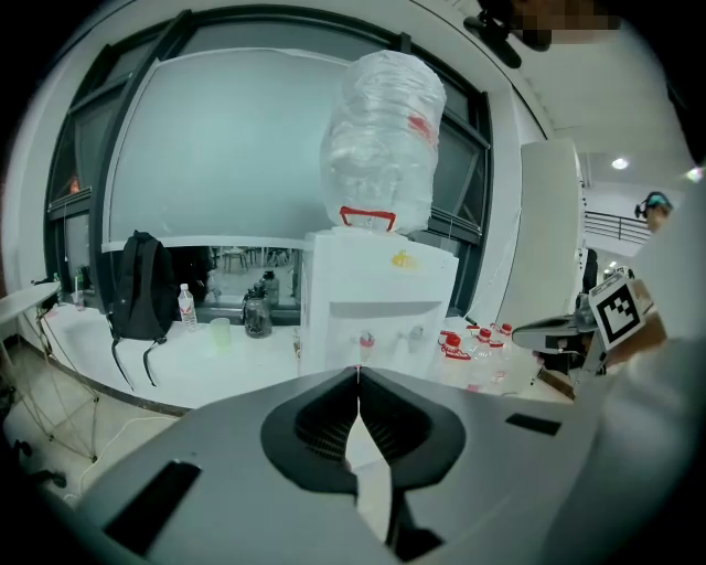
what is distance of the dispenser near (370, 299) to the camera
Report lengths in centimeters.
=> 26.2 centimetres.
Looking at this photo, what's the depth of the surface at (484, 222) (centimeters)?
=> 110.0 centimetres.
Which is the closer of the two, the surface at (487, 299) or the surface at (324, 222)?
=> The surface at (324, 222).
